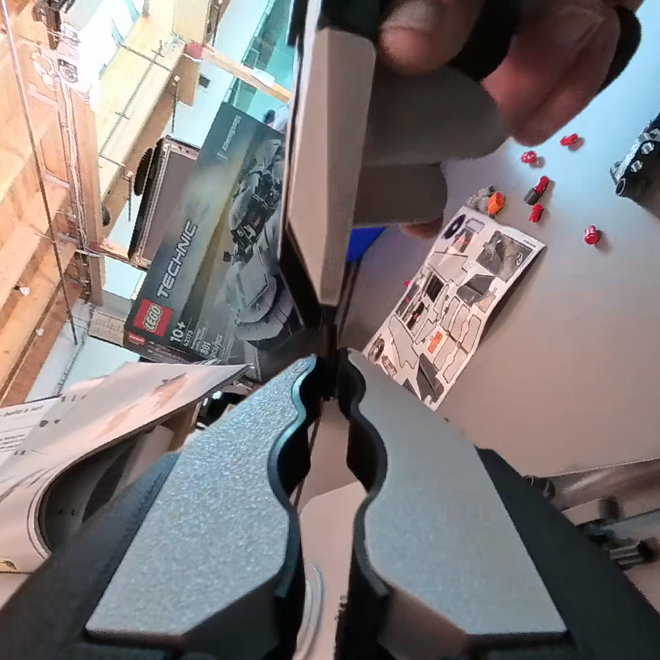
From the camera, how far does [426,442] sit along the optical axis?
0.095 meters

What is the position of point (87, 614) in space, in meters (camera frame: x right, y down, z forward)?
(-0.033, 0.039, 0.060)

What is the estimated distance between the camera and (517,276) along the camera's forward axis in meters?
0.301

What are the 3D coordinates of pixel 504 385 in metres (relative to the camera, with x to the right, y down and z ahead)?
(0.098, 0.035, 0.270)

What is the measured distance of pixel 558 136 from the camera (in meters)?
0.339

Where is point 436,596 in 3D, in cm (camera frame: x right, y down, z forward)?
(1.5, 3.8, 6.2)

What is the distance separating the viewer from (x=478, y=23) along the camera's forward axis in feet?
0.490

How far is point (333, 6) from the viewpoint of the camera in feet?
0.428

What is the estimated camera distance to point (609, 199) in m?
0.261

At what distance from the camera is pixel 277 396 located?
0.110 m

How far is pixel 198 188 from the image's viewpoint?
0.720m

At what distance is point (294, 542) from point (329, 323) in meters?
0.083

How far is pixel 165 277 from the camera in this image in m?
0.661
